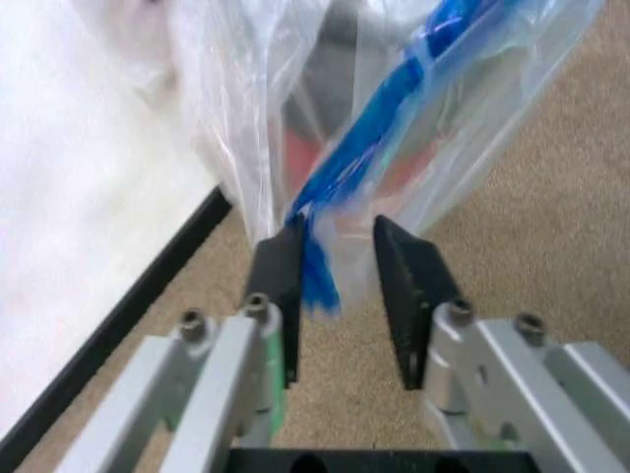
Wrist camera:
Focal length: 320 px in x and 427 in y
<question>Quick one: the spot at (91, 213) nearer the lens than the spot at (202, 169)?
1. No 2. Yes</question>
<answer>2</answer>
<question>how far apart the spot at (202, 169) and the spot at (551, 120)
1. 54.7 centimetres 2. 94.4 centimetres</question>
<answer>1</answer>
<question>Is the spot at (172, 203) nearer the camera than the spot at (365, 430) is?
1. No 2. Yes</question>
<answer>1</answer>
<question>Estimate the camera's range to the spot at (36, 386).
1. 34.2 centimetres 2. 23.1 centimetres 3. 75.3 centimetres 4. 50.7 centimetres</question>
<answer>4</answer>
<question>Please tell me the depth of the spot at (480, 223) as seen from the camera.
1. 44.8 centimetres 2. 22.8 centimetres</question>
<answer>1</answer>
